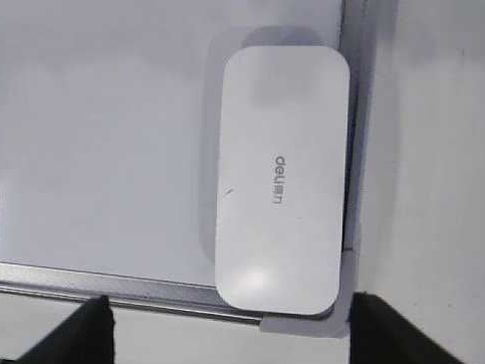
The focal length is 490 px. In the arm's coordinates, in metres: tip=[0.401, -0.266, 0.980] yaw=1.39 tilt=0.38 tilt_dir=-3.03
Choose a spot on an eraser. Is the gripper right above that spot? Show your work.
Eraser: at (281, 176)
Going straight down, the gripper lands at: (252, 259)
Gap right in the picture ≈ 0.014 m
Gap up in the picture ≈ 0.041 m
Picture right, in the arm's axes = (cos(yaw), sin(yaw)) = (cos(1.39), sin(1.39)) = (0.180, 0.984)
Picture up, in the arm's axes = (-sin(yaw), cos(yaw)) = (-0.984, 0.180)
Move = gap right × picture right + gap up × picture up = 0.014 × (0.180, 0.984) + 0.041 × (-0.984, 0.180) = (-0.038, 0.021) m
Target = tip + move = (0.401, -0.266) + (-0.038, 0.021) = (0.363, -0.245) m
Distance to move = √((-0.038)² + 0.021²) = 0.043 m
Lined up (within 0.02 m)? 0.043 ≥ 0.02, so no
